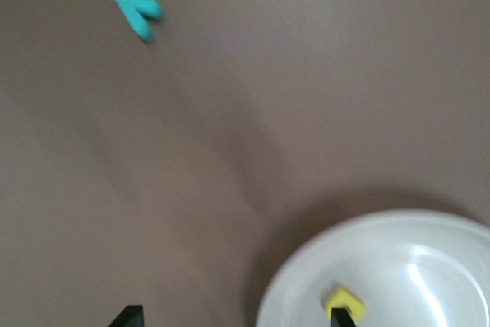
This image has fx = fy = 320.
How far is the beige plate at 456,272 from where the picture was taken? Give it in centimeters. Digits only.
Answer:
21.6
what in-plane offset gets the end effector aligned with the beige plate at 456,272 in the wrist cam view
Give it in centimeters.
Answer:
right by 14.5, then up by 0.4
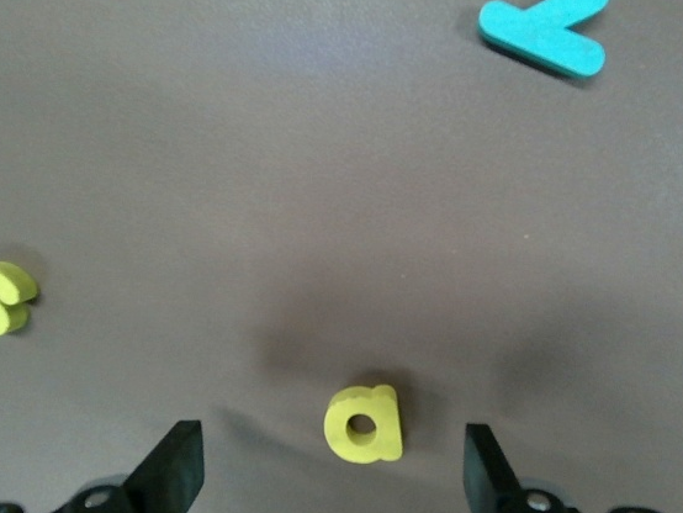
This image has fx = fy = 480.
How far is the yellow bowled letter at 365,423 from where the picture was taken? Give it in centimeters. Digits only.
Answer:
16.2
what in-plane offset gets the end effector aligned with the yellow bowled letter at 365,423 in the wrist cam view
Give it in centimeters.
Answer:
right by 1.0, then up by 0.6
